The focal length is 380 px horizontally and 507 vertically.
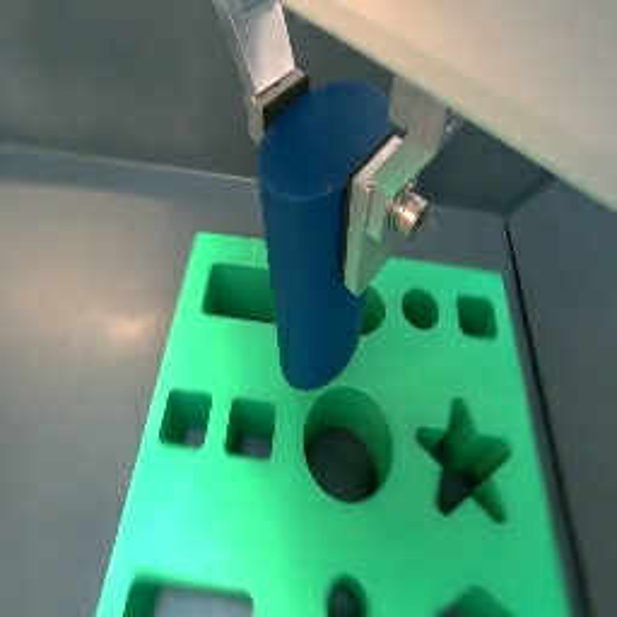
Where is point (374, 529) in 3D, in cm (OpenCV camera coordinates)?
(3.9, 8.9, 20.1)

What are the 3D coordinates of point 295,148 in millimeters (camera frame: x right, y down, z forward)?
(-2, -38, 119)

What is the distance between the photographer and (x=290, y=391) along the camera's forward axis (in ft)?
0.77

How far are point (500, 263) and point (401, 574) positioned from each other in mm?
250

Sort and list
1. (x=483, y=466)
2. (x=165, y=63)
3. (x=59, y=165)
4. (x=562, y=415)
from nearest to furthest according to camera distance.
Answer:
(x=483, y=466), (x=562, y=415), (x=165, y=63), (x=59, y=165)

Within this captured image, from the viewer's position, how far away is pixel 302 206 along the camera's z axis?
0.364 feet

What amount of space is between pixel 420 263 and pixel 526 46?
228 mm

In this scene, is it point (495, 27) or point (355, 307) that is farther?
point (355, 307)

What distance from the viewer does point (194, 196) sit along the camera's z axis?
1.229ft

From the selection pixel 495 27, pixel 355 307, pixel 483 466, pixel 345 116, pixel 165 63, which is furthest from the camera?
pixel 165 63

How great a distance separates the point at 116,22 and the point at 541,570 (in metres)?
0.41

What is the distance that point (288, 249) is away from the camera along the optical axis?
0.12 metres

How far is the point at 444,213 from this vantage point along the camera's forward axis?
37.9 centimetres

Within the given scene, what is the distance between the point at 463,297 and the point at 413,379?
70 mm

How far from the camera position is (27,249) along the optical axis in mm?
336

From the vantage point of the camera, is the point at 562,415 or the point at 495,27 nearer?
the point at 495,27

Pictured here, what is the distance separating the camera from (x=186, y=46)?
12.66 inches

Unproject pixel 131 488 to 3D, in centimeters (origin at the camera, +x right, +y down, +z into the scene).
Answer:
(-9.3, 7.4, 20.4)

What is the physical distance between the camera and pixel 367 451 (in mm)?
265

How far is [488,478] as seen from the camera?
0.799 feet

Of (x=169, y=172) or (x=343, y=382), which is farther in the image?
(x=169, y=172)

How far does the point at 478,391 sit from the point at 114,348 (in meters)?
0.27

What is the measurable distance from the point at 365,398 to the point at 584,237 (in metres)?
0.20
